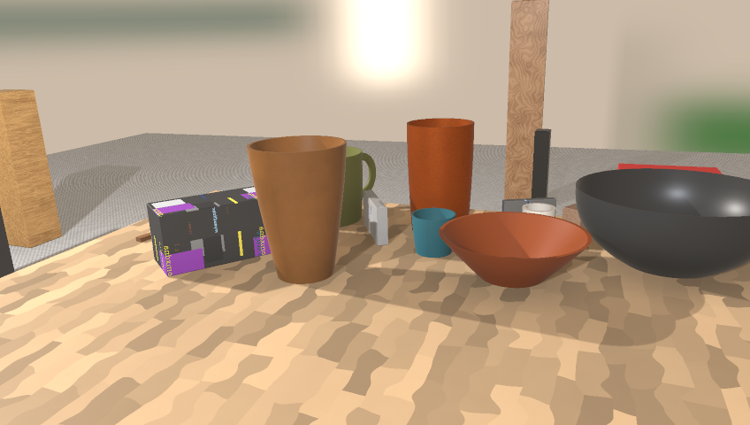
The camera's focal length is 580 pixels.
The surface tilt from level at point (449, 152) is 89 degrees.
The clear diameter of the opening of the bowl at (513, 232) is 129 mm.
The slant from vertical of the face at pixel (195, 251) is 0 degrees.
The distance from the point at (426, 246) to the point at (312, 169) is 159 mm.
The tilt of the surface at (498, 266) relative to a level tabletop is 49 degrees.
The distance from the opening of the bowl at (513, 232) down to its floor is 36 mm.
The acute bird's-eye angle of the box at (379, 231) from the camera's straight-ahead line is 11 degrees.
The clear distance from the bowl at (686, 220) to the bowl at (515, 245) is 6 mm.
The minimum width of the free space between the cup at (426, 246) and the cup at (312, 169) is 80 mm.
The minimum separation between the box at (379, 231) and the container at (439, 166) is 36 mm.
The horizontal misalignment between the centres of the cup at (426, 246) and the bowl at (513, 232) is 94 mm.
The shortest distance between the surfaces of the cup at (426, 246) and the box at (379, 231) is 30 mm.
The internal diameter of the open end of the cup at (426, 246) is 43 mm.
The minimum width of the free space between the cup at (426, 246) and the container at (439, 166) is 19 mm.
